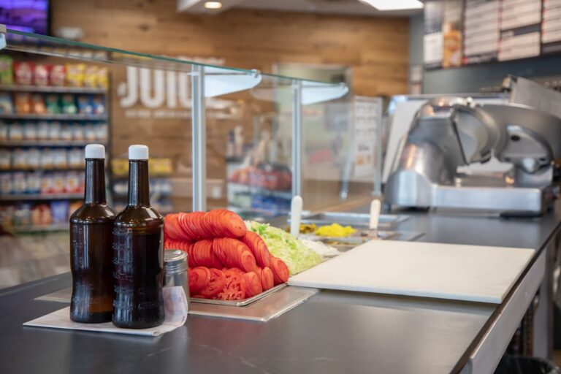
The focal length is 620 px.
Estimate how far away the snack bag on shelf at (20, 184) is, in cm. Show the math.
Endpoints: (19, 171), (19, 193)
Real size ≈ 23.3 cm
Size in pixels = 193 - 171 = 22 px
Depth = focal length * real size / size in pixels = 620 * 23.3 / 22 = 656.6 cm
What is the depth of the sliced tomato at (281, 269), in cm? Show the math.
Endpoints: (276, 257), (284, 282)
Real size ≈ 5.2 cm
Size in pixels = sqrt((284 - 276)^2 + (282 - 257)^2) = 26 px
Depth = focal length * real size / size in pixels = 620 * 5.2 / 26 = 124.0 cm
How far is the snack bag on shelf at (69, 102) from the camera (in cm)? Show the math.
Endpoints: (69, 94), (69, 114)
Real size ≈ 21.5 cm
Size in pixels = 114 - 94 = 20 px
Depth = focal length * real size / size in pixels = 620 * 21.5 / 20 = 666.5 cm
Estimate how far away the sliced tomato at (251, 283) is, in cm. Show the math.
Endpoints: (250, 272), (254, 295)
Real size ≈ 4.4 cm
Size in pixels = sqrt((254 - 250)^2 + (295 - 272)^2) = 23 px
Depth = focal length * real size / size in pixels = 620 * 4.4 / 23 = 118.6 cm
